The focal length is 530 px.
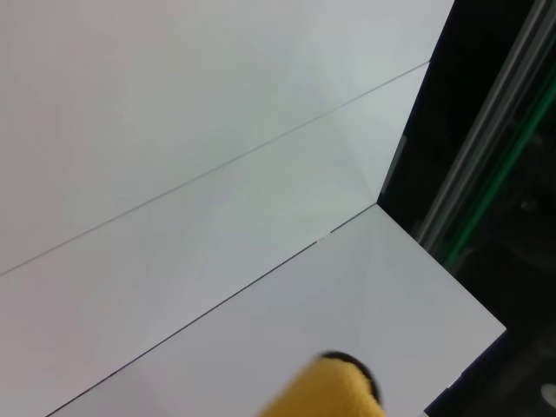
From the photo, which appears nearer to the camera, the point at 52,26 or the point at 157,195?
the point at 52,26

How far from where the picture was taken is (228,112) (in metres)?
0.602

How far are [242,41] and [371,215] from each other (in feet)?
2.180

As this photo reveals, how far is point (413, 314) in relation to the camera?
1.033 metres

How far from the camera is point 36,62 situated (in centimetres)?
42.1

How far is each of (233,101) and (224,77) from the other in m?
0.038

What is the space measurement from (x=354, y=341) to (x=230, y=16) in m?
0.653

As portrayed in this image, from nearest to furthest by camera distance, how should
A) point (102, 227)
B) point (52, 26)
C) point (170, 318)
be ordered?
1. point (52, 26)
2. point (102, 227)
3. point (170, 318)

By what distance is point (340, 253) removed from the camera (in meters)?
1.063

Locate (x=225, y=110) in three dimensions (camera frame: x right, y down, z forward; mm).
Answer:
(-53, -113, 597)

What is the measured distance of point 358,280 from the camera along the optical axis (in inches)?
41.01

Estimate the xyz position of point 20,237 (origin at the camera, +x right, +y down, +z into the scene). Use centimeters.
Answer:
(-24.8, 2.6, 52.6)

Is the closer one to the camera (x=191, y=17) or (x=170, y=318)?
(x=191, y=17)

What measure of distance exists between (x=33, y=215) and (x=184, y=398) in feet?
1.469

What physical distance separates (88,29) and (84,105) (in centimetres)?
7.3

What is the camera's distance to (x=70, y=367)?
29.65 inches

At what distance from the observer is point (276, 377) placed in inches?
35.35

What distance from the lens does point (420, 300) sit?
1057mm

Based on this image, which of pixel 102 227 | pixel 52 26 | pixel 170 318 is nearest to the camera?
pixel 52 26

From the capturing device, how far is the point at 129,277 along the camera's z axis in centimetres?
70.0

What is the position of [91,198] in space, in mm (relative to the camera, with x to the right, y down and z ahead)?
(-189, -13, 556)

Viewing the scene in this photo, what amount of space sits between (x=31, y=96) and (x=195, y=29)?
0.521ft
